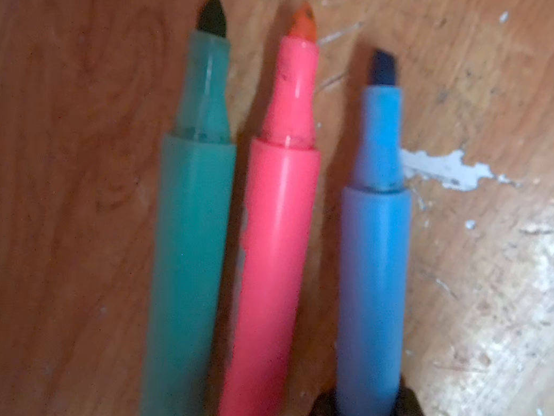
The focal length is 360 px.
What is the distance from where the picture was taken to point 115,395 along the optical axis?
115mm

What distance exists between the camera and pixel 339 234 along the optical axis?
0.087 metres

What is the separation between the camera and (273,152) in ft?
0.243

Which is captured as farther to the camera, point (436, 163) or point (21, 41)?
point (21, 41)

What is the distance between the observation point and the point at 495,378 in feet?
0.275

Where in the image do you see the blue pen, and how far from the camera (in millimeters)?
(374,285), 74 millimeters

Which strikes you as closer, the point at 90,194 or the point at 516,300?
the point at 516,300

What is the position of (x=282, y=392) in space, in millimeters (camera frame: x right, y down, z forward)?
(3, 47, 101)

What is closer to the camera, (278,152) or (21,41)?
(278,152)

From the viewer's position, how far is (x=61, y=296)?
112mm

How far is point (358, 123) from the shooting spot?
80mm

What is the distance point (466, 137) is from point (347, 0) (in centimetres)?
3.8

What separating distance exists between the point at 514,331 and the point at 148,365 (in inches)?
3.58

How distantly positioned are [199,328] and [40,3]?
77 millimetres

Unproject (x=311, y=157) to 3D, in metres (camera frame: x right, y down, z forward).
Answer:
(0.008, -0.010, 0.076)

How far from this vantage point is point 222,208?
0.085m

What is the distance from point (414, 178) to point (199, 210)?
4.8cm

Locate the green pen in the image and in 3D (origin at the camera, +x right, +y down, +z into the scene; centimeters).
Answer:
(185,285), at (-1.9, 1.6, 8.7)

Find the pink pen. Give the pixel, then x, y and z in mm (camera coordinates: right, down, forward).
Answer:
(272, 285), at (0, 16, 83)

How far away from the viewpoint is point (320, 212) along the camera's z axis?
8.7 centimetres
